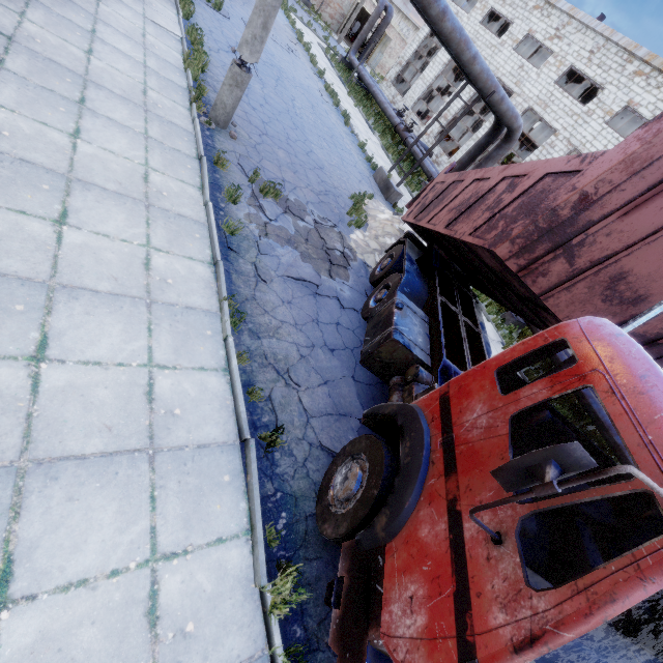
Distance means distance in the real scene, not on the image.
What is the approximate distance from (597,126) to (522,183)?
19348mm

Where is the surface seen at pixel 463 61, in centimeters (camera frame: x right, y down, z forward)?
(422, -862, 1059)

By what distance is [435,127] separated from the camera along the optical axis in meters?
25.5

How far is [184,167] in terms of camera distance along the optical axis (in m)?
6.57

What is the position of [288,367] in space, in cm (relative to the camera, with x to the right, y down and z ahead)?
(-68, 56, 522)

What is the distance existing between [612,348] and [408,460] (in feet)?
6.16

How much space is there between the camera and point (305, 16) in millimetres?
32094

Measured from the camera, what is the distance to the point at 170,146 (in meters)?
6.64

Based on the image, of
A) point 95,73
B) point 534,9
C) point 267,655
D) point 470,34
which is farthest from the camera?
point 470,34

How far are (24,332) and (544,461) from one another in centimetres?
460

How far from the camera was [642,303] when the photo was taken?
4246 millimetres

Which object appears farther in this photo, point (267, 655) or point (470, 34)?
point (470, 34)

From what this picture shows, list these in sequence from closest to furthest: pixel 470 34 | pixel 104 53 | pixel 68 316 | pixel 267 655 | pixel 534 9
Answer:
pixel 267 655 < pixel 68 316 < pixel 104 53 < pixel 534 9 < pixel 470 34

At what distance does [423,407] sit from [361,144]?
16.4 meters

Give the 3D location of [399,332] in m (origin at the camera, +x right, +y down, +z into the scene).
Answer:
(1.05, 0.01, 5.15)

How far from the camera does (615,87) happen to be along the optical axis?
1728cm

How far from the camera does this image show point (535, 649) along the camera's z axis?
1.71 metres

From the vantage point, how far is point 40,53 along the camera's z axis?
18.9 ft

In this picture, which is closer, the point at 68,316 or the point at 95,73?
the point at 68,316

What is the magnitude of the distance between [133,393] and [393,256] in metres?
6.81

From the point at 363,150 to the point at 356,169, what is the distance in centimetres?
303

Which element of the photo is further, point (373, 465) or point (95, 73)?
point (95, 73)

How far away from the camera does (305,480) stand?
4.43 metres
